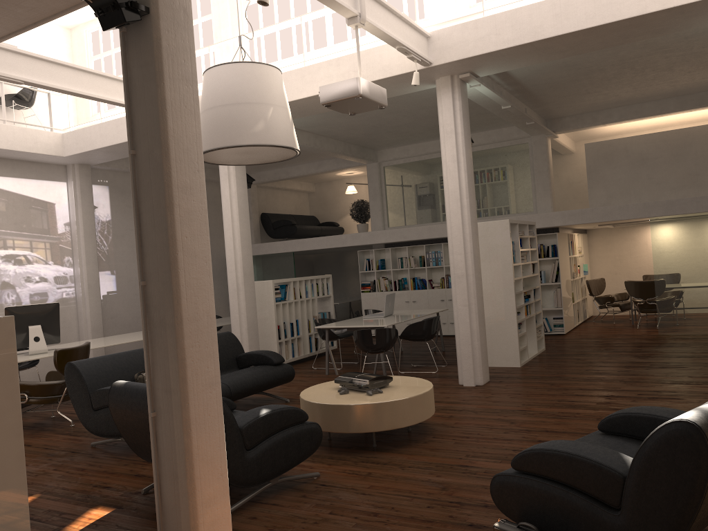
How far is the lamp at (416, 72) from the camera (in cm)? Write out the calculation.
Edge pixels: (416, 62), (412, 85)
Physical size ≈ 34.4 cm
Size in pixels = sqrt((416 - 412)^2 + (85 - 62)^2) = 23 px
Focal length ≈ 610 px
Distance from the camera = focal length * physical size / size in pixels = 610 * 34.4 / 23 = 912.3 cm
